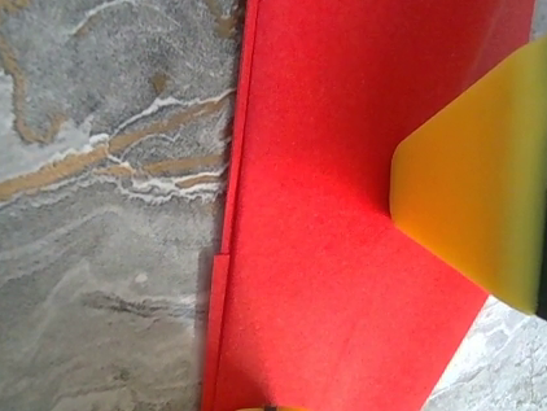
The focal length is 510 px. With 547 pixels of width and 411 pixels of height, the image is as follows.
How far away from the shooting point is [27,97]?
0.06 metres

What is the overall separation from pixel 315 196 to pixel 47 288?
0.05 metres

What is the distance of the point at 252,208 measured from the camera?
0.09 metres

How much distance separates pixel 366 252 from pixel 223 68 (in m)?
0.05

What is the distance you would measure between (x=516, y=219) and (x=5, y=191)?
0.221ft

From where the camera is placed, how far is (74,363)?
0.07 meters

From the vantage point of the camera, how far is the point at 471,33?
121 millimetres

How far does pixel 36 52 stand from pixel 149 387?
5.0 centimetres

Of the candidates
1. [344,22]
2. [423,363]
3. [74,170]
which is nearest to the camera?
[74,170]

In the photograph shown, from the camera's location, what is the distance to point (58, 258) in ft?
0.22

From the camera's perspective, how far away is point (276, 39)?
8.6cm

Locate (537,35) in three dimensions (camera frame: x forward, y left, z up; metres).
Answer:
(0.143, -0.072, 0.046)

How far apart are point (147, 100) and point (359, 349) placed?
0.07 m

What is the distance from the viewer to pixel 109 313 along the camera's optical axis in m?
0.07

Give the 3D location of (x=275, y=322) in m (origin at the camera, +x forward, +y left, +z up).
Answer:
(0.091, 0.000, -0.021)

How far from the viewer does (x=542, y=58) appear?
0.07 metres

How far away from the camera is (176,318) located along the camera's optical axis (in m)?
0.08

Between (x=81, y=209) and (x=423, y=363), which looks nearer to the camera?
(x=81, y=209)

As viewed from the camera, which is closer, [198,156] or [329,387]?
[198,156]

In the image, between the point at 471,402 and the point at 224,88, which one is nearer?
the point at 224,88

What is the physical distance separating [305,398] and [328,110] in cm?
5.5

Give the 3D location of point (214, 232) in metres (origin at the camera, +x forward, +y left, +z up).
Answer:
(0.082, 0.010, -0.004)

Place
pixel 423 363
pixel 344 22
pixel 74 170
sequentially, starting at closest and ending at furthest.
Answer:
pixel 74 170 → pixel 344 22 → pixel 423 363
